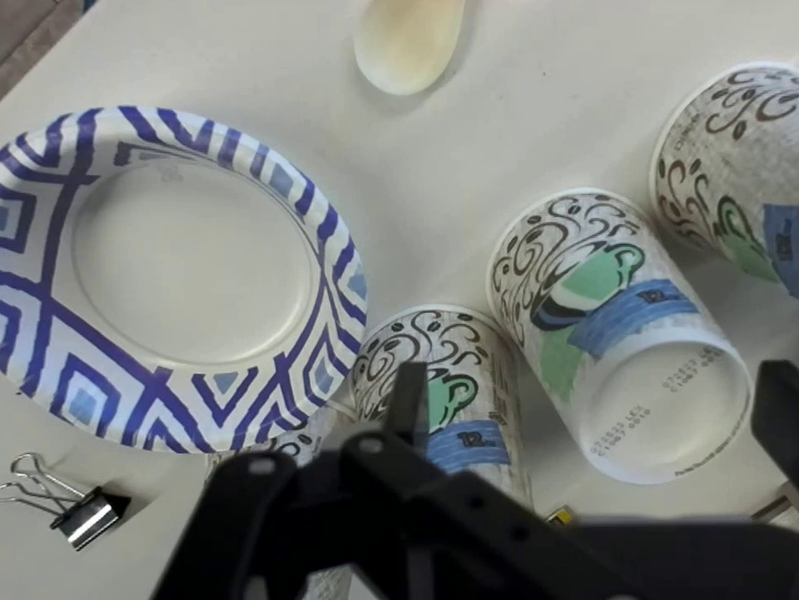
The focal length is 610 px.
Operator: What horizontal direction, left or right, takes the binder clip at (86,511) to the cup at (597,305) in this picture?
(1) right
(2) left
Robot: 1
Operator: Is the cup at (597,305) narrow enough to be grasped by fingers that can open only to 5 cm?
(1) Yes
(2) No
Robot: 2
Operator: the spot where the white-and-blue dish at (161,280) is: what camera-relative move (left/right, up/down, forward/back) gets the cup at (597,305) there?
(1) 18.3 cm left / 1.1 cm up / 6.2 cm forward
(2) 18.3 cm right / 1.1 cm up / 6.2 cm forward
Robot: 1
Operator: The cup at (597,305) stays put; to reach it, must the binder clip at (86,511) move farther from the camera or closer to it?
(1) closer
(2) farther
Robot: 1
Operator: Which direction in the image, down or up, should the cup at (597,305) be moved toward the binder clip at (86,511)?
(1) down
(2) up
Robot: 1
